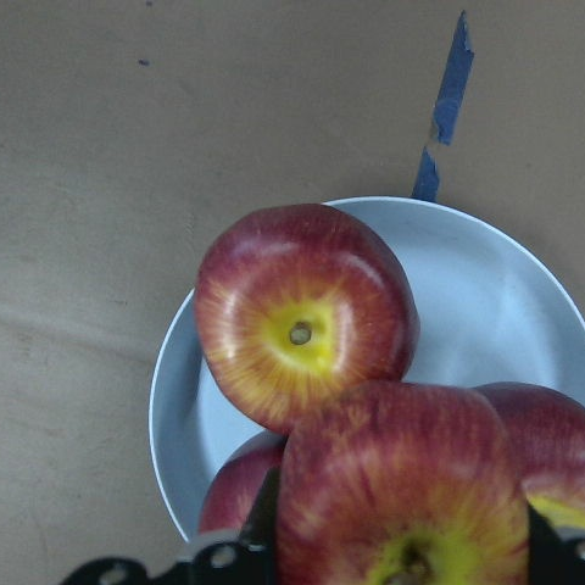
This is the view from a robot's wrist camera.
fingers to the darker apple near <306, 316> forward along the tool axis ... 16 mm
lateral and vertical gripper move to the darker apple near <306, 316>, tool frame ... left: 23 mm / up: 50 mm
